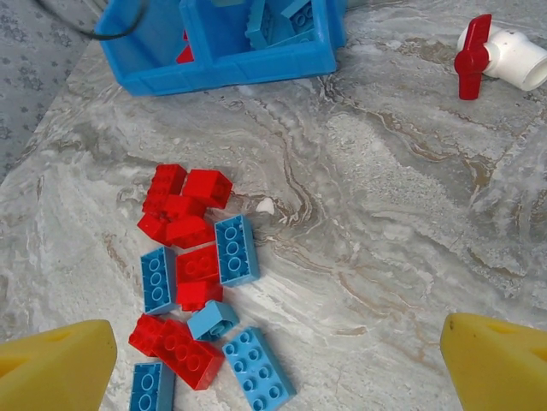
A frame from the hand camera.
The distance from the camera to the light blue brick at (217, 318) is 285 millimetres.
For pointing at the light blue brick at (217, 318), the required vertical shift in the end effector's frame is down.
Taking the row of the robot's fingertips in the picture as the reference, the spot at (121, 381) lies below it.
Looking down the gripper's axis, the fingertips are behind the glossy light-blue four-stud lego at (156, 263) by 225 millimetres.
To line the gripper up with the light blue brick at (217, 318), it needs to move 49 millimetres left.
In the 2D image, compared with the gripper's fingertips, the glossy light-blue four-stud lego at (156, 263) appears higher.
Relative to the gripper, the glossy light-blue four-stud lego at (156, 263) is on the left.
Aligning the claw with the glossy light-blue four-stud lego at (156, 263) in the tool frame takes 125 millimetres left and 134 millimetres down.
